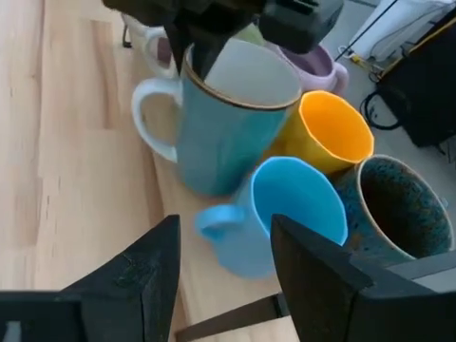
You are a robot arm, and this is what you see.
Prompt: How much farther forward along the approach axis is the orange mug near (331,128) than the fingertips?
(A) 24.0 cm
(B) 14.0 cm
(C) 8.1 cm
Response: A

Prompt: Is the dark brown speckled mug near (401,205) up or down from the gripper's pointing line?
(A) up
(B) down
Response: B

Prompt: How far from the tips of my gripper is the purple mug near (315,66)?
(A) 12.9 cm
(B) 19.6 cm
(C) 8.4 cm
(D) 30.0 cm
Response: D

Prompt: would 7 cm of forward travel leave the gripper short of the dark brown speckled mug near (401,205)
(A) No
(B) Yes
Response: B

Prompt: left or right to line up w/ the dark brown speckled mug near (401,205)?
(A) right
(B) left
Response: A

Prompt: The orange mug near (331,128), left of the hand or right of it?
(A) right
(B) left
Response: A

